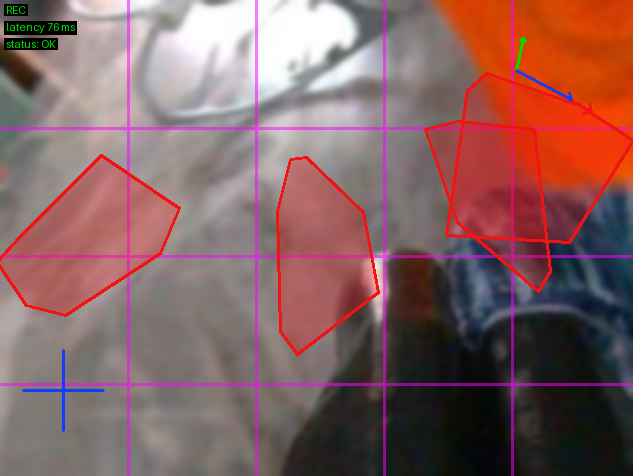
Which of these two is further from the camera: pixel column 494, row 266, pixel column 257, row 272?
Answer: Pixel column 257, row 272 is more distant.
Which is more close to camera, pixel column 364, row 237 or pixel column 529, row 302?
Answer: Pixel column 529, row 302 is closest.
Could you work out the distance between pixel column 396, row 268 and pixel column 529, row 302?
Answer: About 0.6 in apart.
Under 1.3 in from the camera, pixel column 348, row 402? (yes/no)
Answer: no
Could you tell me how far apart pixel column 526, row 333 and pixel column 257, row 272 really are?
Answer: 47.4 in or so.
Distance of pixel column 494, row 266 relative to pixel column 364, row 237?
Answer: About 42.9 in.
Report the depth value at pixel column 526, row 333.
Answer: It's roughly 2.8 in from the lens.
